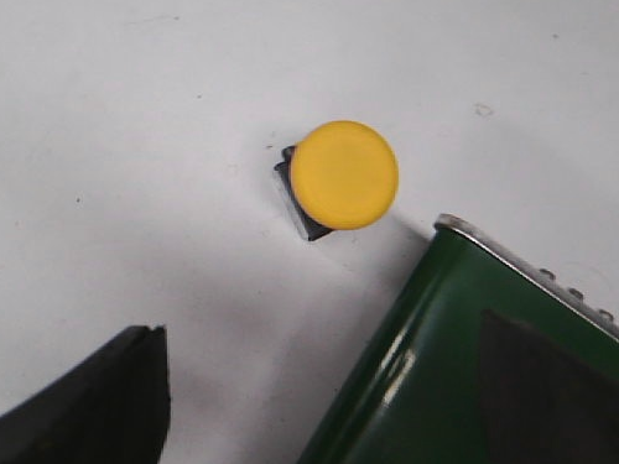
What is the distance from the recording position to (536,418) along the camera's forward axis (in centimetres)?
9.7

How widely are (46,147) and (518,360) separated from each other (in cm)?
23.0

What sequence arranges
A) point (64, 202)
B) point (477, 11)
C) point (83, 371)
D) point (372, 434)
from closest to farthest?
point (83, 371) < point (372, 434) < point (64, 202) < point (477, 11)

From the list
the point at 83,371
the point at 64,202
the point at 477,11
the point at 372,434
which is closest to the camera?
the point at 83,371

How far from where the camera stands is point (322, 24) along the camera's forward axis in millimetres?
289

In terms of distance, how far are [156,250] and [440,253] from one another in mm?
127

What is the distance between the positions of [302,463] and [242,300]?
0.08 metres

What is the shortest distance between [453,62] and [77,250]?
19.7 centimetres

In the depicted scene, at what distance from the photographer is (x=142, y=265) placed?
27.2 centimetres

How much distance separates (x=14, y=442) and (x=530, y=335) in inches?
3.17

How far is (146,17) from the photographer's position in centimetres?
27.8

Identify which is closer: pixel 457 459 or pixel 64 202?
pixel 457 459

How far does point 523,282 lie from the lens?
22.1cm

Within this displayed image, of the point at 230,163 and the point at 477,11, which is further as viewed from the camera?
the point at 477,11

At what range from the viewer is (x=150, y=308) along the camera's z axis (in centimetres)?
27.1

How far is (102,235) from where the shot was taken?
0.27m

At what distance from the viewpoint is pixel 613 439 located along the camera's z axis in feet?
0.25

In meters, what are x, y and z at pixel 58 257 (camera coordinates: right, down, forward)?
(-0.109, 0.011, 0.268)

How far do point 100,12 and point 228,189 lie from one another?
0.10m

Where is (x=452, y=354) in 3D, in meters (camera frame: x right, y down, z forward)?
(0.051, 0.044, 0.217)

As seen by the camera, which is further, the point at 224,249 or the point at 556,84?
the point at 556,84

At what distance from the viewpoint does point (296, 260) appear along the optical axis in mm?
281

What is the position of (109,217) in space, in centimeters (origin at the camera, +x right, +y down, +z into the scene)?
(-8.8, -0.7, 27.1)
